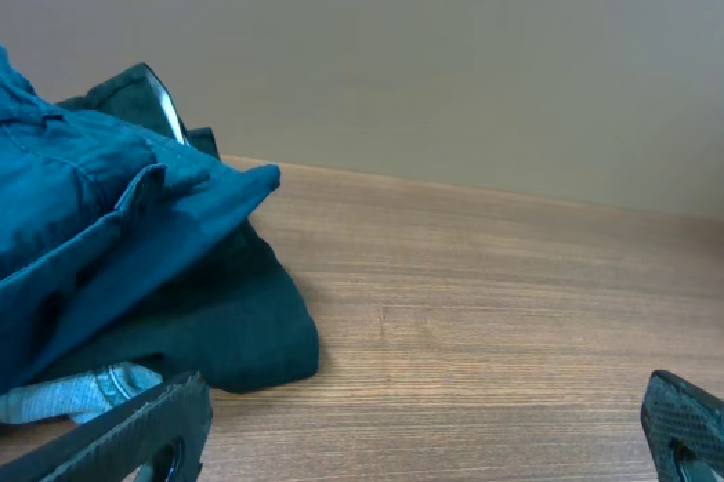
Prompt: What lateral offset separates the black garment @ (x=223, y=323) from the gripper's fingertips?
Response: 12.3 cm to the left

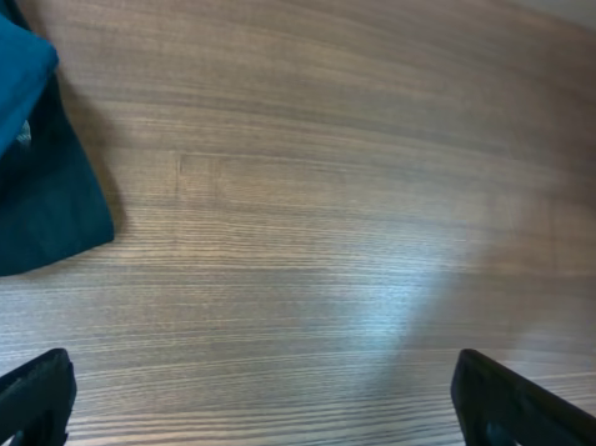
Prompt: What lateral offset separates the dark fabric @ (x=31, y=219) from the gripper's fingertips?
Response: 16.2 cm to the left

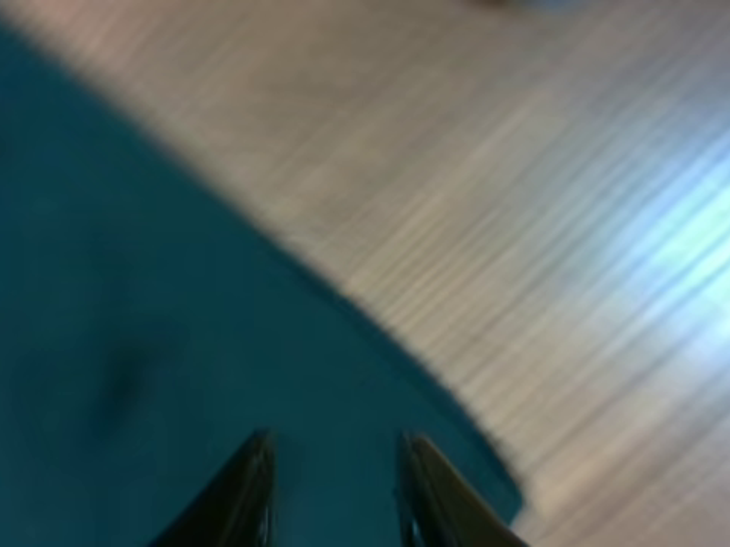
Prompt: What lateral offset separates the dark fabric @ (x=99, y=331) from the gripper's fingertips?
Response: 9.6 cm to the left

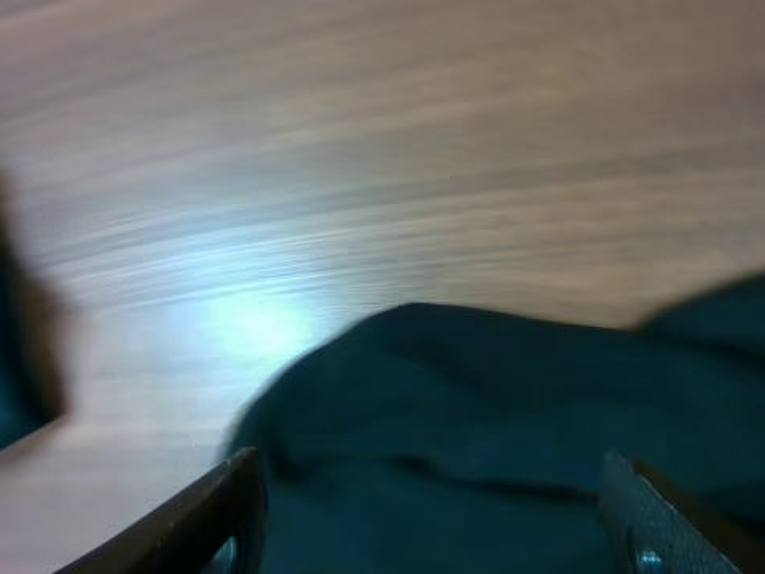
Prompt: What lateral offset separates the dark fabric @ (x=437, y=428) from the gripper's fingertips?
Response: 0.5 cm to the left

